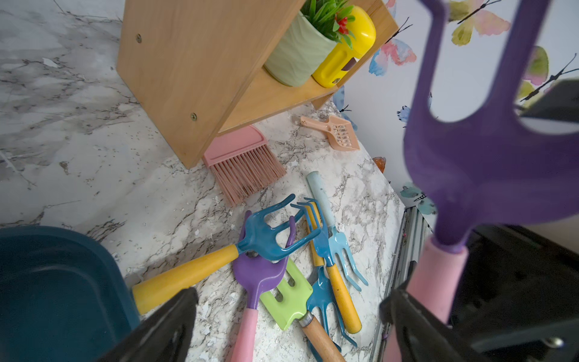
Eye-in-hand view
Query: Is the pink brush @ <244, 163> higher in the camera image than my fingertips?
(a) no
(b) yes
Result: (b)
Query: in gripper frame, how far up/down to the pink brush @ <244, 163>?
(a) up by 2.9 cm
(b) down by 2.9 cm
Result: (b)
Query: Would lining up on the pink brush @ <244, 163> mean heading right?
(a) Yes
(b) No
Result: (b)
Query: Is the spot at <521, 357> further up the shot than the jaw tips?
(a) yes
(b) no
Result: (b)
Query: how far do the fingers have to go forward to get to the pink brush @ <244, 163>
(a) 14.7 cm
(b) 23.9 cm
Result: (b)
